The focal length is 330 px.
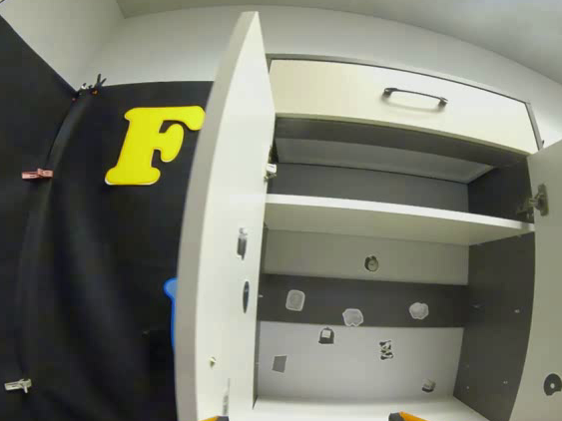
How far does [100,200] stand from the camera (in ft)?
2.79

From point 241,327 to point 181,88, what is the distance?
3.110 feet

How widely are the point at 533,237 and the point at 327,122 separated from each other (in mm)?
411

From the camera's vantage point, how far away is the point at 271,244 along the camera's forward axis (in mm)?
706

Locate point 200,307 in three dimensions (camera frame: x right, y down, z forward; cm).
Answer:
(-5.1, 6.6, 18.7)

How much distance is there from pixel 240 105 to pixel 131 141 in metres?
0.79

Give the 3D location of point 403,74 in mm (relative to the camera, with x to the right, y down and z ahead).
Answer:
(210, -298, 518)

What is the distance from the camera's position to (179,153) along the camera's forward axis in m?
0.90

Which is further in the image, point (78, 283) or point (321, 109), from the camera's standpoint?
point (78, 283)

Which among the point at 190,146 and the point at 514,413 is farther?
the point at 190,146

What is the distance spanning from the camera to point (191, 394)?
0.540 feet

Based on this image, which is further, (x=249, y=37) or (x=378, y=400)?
(x=378, y=400)

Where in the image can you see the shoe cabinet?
(368, 235)

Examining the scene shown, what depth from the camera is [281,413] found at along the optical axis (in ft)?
1.73

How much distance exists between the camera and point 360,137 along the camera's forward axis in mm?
551

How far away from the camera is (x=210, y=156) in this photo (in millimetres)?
206

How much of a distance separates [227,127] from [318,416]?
61.7cm

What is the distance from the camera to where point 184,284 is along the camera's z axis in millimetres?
185
